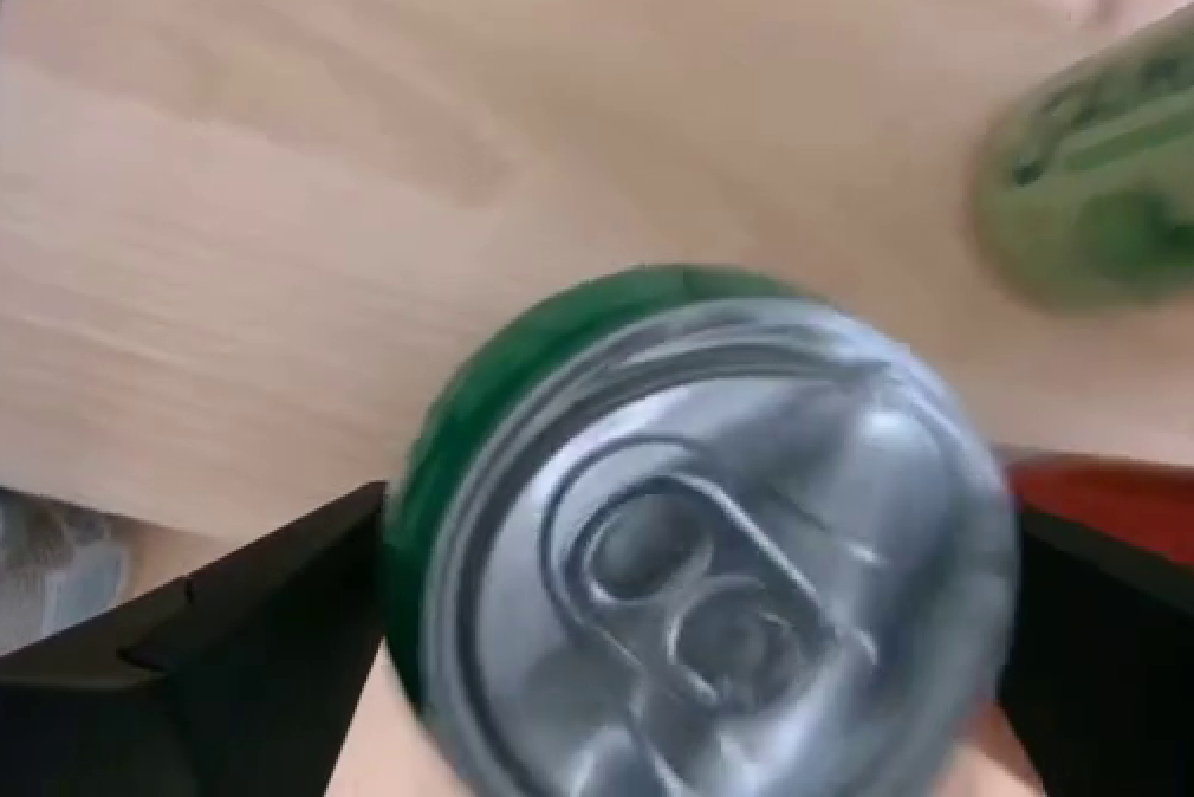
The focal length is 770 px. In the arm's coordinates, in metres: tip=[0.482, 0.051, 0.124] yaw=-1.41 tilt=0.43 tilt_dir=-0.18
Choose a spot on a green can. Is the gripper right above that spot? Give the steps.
Green can: pixel (1171, 166)
Where the gripper would land: (676, 507)
Offset right in the picture ≈ 0.104 m
Offset up in the picture ≈ 0.061 m
Picture right, in the arm's axes = (cos(yaw), sin(yaw)) = (cos(-1.41), sin(-1.41)) = (0.160, -0.987)
Picture up, in the arm's axes = (-sin(yaw), cos(yaw)) = (0.987, 0.160)
Move = offset right * picture right + offset up * picture up = 0.104 * (0.160, -0.987) + 0.061 * (0.987, 0.160) = (0.077, -0.093) m
Goal = tip + move = (0.482, 0.051) + (0.077, -0.093) = (0.559, -0.042) m
Distance to move = sqrt(0.077^2 + (-0.093)^2) = 0.121 m
Lined up (within 0.02 m)? 0.121 >= 0.02, so no
